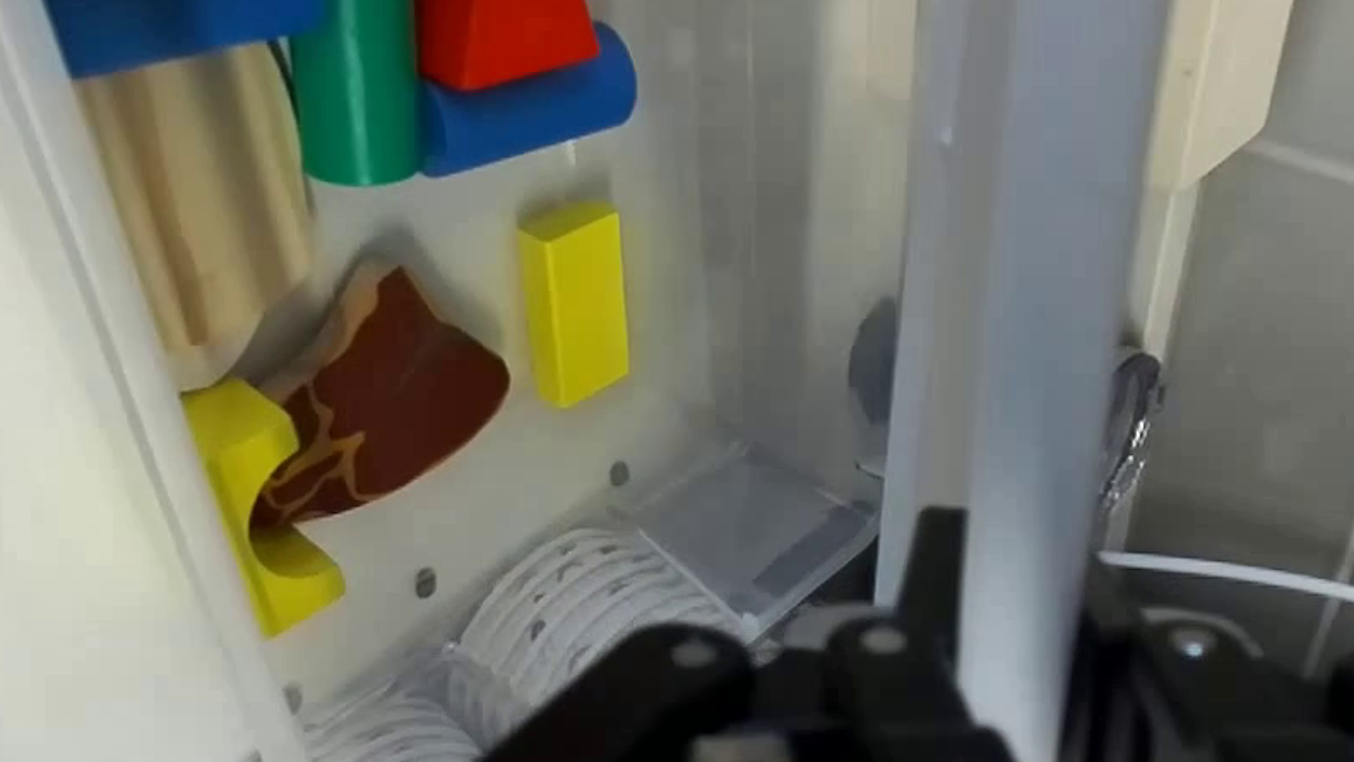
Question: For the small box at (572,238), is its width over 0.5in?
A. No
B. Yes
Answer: B

